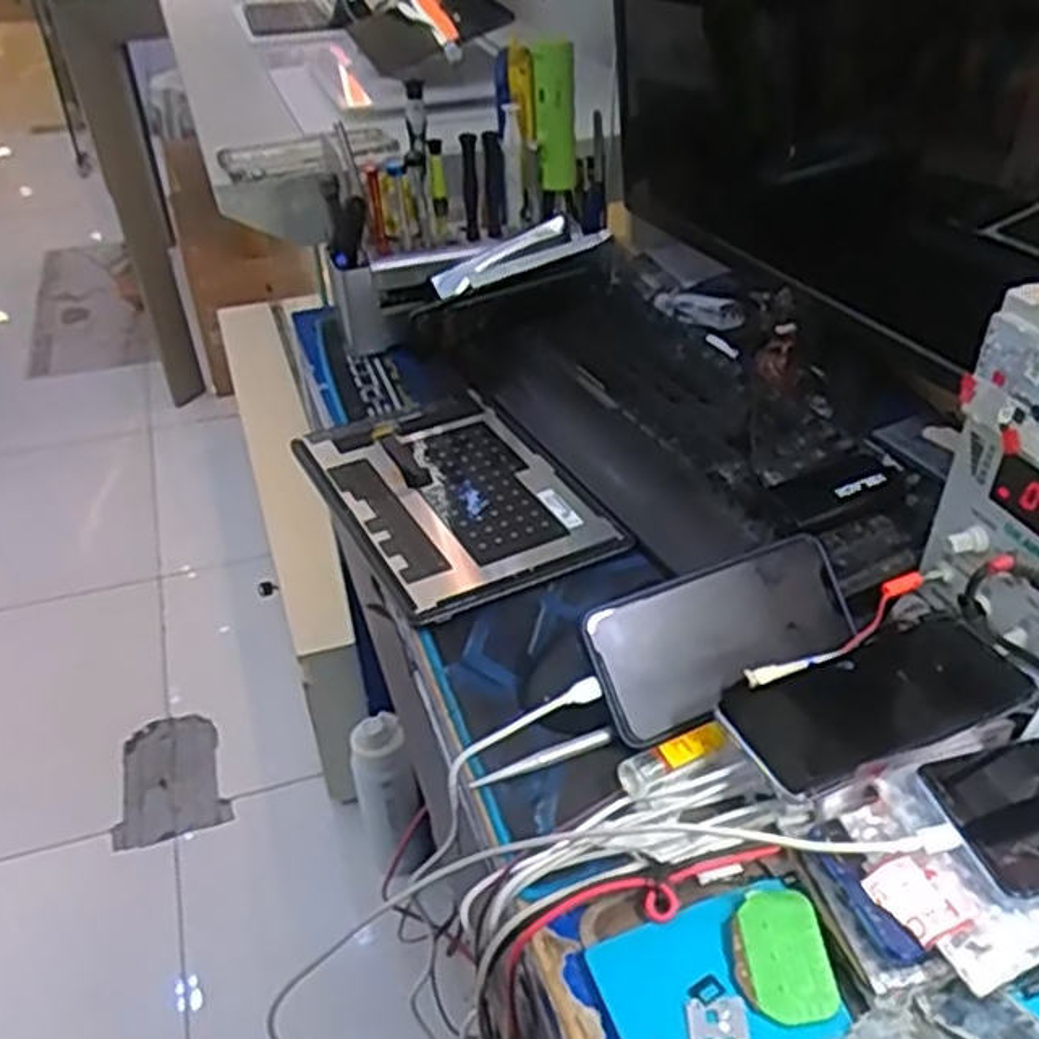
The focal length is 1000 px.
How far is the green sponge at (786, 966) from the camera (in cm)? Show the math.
Edges: (759, 888), (801, 1027)
Real span parallel to the image plane ~ 6.4 cm
Apparent span = sqrt((801 - 759)**2 + (1027 - 888)**2) = 145 px
Depth = focal length * real span / apparent span = 1000 * 6.4 / 145 = 44.1 cm
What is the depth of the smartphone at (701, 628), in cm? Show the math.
Edges: (599, 686), (840, 591)
Real span parallel to the image plane ~ 14.6 cm
Apparent span = sqrt((840 - 599)**2 + (686 - 591)**2) = 259 px
Depth = focal length * real span / apparent span = 1000 * 14.6 / 259 = 56.4 cm
